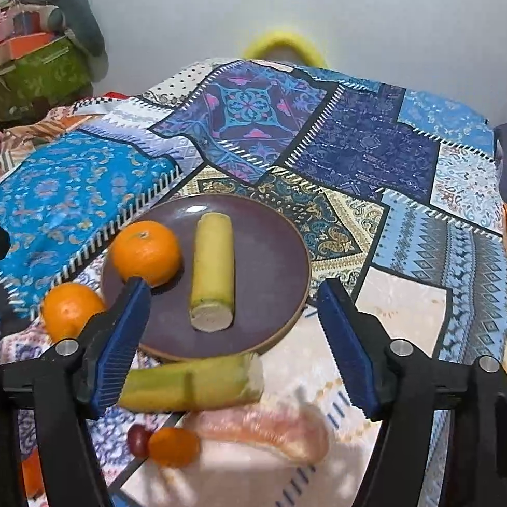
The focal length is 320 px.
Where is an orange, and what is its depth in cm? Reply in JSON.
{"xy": [144, 250], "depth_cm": 26.4}
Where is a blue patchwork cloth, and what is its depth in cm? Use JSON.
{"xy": [449, 121], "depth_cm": 44.4}
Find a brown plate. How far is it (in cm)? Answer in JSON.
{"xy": [271, 252], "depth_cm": 30.5}
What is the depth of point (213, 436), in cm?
17.9
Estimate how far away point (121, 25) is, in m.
1.284
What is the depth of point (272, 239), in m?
0.314
